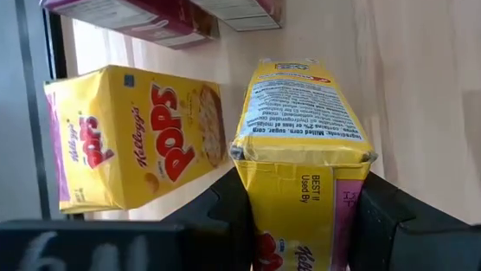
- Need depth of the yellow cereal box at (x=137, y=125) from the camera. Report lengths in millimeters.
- Around 148 mm
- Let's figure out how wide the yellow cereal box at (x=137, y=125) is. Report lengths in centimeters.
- Around 7.1 cm
